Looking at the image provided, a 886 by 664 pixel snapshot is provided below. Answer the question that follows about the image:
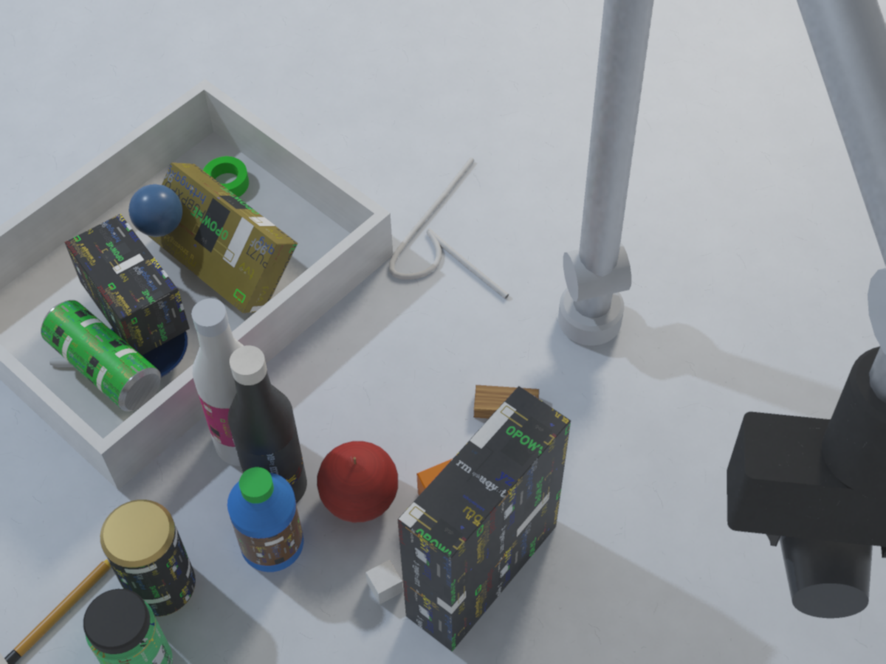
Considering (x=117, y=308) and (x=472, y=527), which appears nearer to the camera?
(x=472, y=527)

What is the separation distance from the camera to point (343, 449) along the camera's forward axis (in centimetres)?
127.7

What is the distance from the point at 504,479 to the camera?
109.9 cm

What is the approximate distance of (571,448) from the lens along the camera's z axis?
53.30 inches

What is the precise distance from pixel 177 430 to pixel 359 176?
15.39 inches

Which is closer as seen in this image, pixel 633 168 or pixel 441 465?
pixel 441 465

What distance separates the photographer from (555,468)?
1177 mm

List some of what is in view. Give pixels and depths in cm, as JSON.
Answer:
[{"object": "can", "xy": [148, 555], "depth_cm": 116.0}]

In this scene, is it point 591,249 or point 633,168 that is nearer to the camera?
point 591,249

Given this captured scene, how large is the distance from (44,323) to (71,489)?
0.567 ft

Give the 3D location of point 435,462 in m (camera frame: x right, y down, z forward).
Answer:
(-0.007, 0.132, 1.346)

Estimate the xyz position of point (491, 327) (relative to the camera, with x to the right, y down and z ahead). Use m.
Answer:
(0.052, -0.004, 1.438)

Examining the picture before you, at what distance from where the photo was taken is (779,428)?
836 millimetres

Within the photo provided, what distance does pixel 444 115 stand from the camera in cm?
161.3

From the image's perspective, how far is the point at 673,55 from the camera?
1.666 m

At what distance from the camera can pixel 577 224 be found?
1.516 m

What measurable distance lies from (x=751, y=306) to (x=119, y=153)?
0.724 metres

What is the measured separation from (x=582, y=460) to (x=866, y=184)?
26.35 inches
